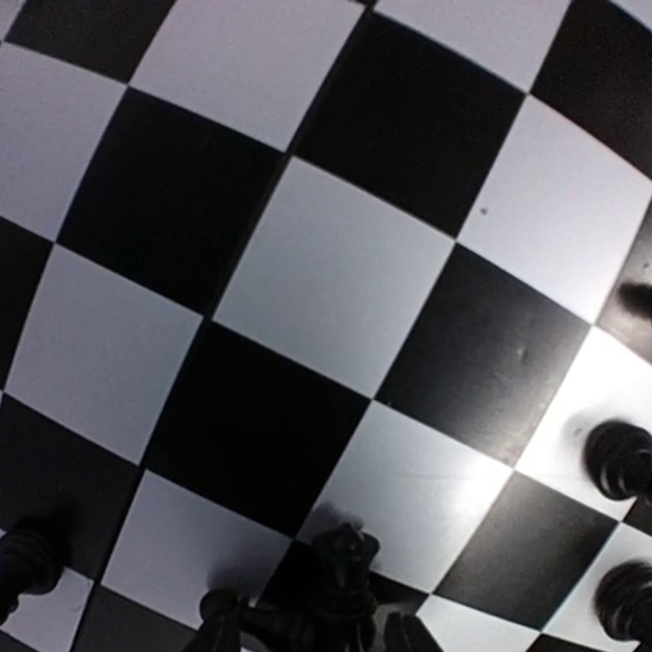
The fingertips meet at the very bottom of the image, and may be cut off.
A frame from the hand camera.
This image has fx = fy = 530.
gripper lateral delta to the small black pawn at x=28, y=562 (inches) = left by 2.3
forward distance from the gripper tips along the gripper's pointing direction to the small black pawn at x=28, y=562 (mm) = 5
